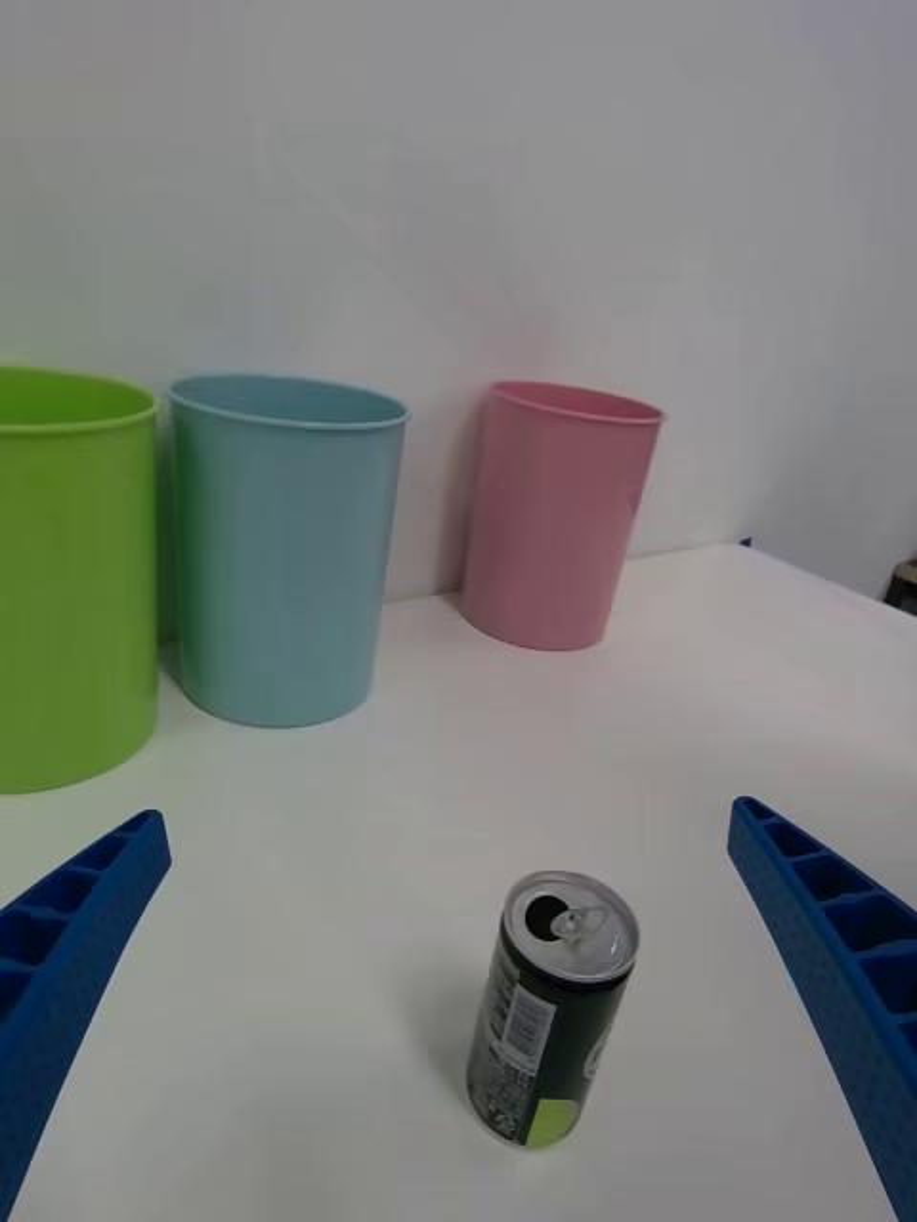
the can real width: 50 mm
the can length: 114 mm
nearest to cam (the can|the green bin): The can
